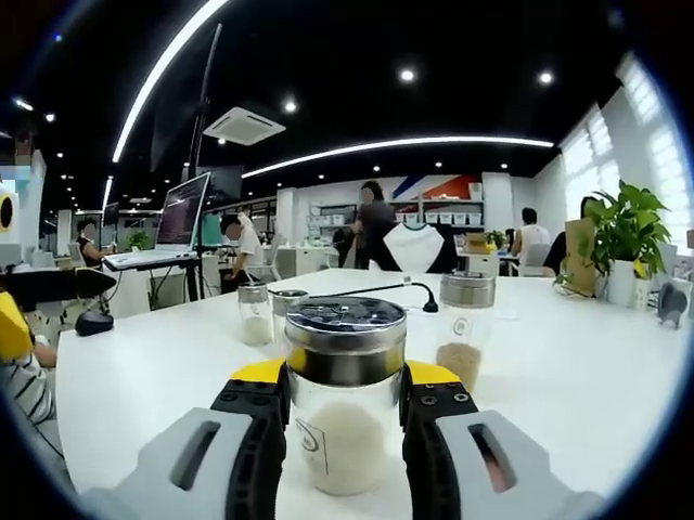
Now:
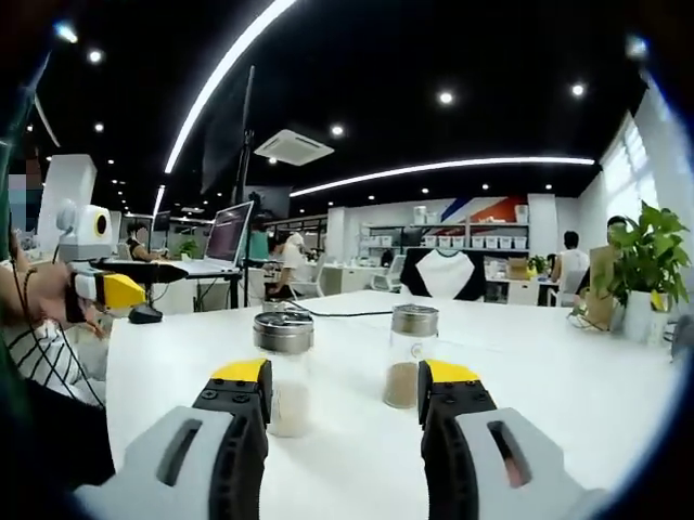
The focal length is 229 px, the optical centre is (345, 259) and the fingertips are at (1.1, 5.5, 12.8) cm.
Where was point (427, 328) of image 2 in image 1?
[487, 298]
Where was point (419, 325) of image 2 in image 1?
[479, 294]
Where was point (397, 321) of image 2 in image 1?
[446, 292]
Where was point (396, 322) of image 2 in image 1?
[444, 293]
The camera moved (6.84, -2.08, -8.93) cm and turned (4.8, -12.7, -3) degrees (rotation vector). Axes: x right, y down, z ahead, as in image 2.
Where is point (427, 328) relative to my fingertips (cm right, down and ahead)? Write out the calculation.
Same point in image 1: (487, 298)
Lens distortion: too large to triangulate
Estimated depth ~ 22.3 cm
Right of the camera ~ 8.7 cm
Down from the camera ~ 7.4 cm
From the fingertips = (right, down, depth) - fingertips = (8.7, 7.4, 22.3) - (1.1, 5.5, 12.8) = (7.6, 1.9, 9.5) cm
Is that point where the fingertips would close? no
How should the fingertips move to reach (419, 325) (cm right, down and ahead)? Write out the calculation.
Same point in image 1: (479, 294)
Lens distortion: too large to triangulate
Estimated depth ~ 22.5 cm
Right of the camera ~ 7.8 cm
Down from the camera ~ 7.0 cm
From the fingertips = (right, down, depth) - fingertips = (7.8, 7.0, 22.5) - (1.1, 5.5, 12.8) = (6.7, 1.5, 9.7) cm
Is that point where the fingertips would close? no
